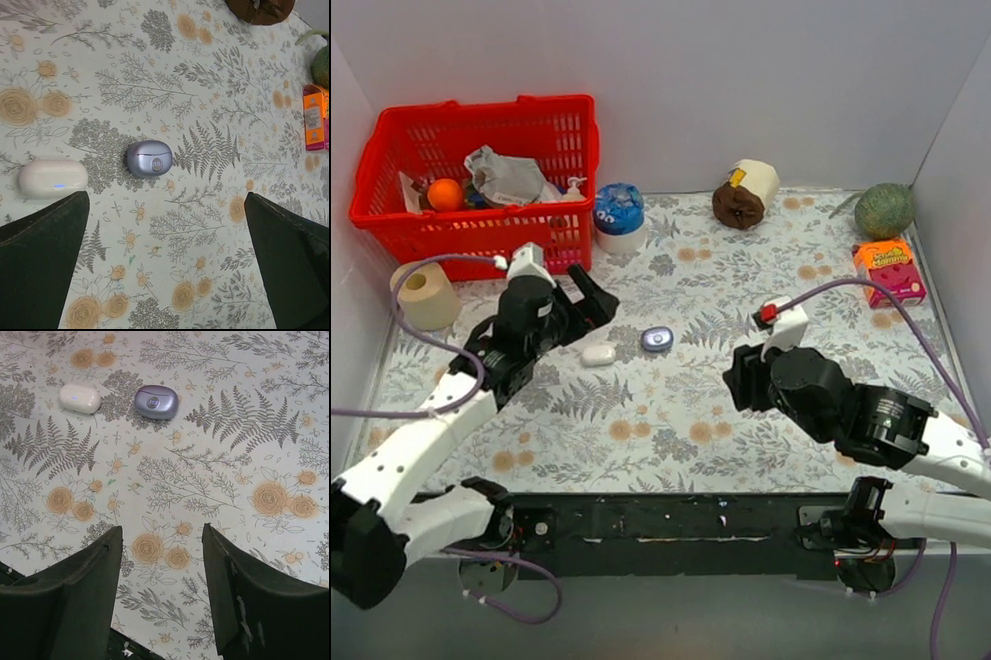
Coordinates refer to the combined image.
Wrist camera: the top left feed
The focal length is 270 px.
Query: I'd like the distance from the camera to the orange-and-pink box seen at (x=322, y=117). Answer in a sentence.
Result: In this image, the depth of the orange-and-pink box seen at (x=322, y=117) is roughly 60 centimetres.
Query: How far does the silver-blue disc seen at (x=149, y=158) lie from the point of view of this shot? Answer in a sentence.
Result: Measured from the camera, the silver-blue disc seen at (x=149, y=158) is 34 centimetres away.
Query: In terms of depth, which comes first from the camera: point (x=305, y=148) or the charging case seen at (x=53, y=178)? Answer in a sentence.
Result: For point (x=305, y=148) versus the charging case seen at (x=53, y=178), closer to the camera is the charging case seen at (x=53, y=178).
